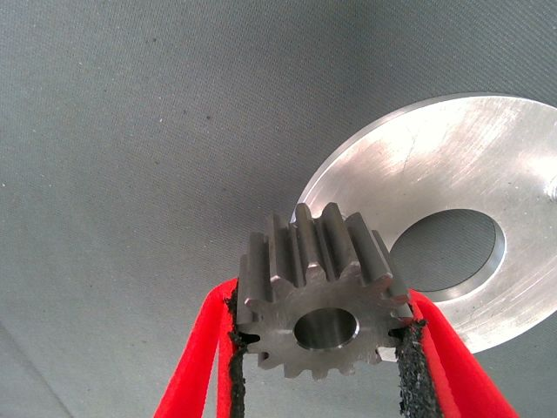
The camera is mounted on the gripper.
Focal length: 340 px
how much further is the point at <544, 372> than the point at <73, 177> from the cam
Use millimetres. Number only.
57
What's farther from the viewpoint: the point at <468, 312> or the point at <338, 130>?
point at <468, 312>
Estimate the distance from the camera to the disc at <434, 165>. Use millimetres. Number only.
123
How far is the disc at <434, 165> to the point at <200, 12>, in millimetres? Number only.
95
